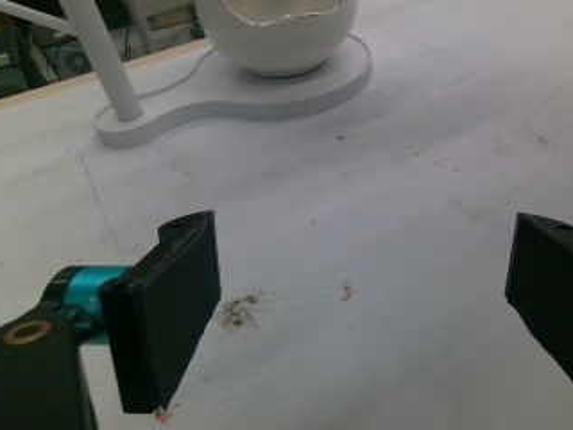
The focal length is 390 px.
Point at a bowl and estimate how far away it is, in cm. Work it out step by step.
Pixel: (276, 36)
Edges: (210, 38), (344, 38)
Size in the image = 344 − 210 = 134 px
Actual size ≈ 11.0 cm
Distance from the camera = focal length × actual size ÷ size in the image = 390 × 11.0 ÷ 134 = 32.0 cm
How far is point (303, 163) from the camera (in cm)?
27.9
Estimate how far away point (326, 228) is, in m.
0.232
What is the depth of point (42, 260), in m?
0.229
